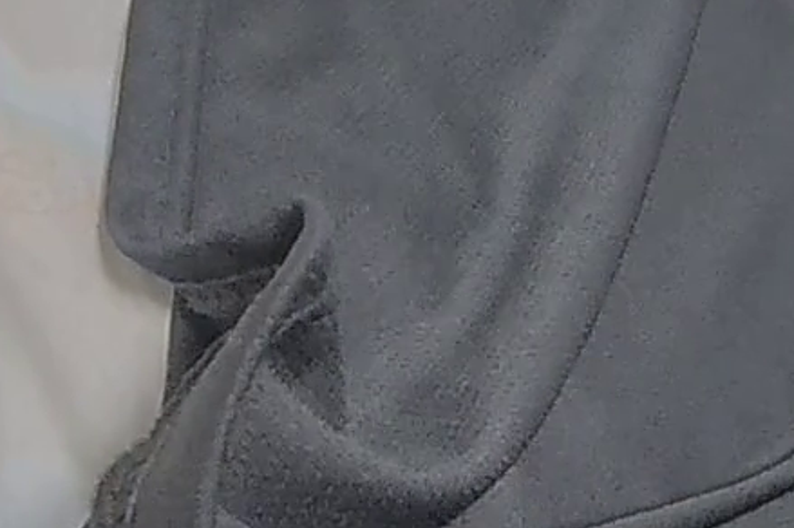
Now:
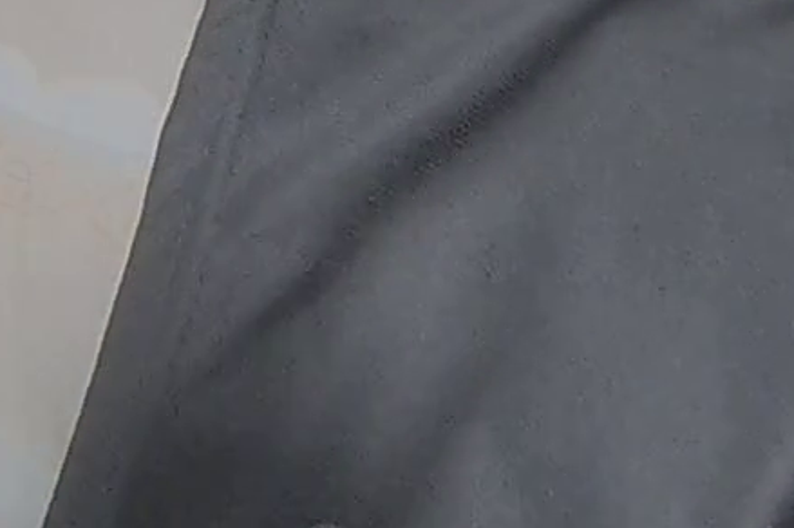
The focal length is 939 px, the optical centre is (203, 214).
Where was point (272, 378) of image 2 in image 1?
[215, 4]
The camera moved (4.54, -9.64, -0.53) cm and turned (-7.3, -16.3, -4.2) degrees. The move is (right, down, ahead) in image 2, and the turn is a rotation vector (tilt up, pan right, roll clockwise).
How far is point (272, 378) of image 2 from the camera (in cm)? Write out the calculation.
In image 1: (215, 4)
Lens distortion: small
Corrected for the turn = (215, 4) rotated by (7.3, 16.3, 4.2) degrees = (519, -129)
Shift in y = -129 - 378 = -507 px
Pixels from centre = -129 - 214 = -343 px
Depth = (focal length × move down - pixels from centre × move ahead) / shift = (939 × (-9.64) - (-343) × (-0.53)) / (-507) = (-9051.96 - 181.79) / (-507) = -9233.75 / (-507) = 18.2 cm
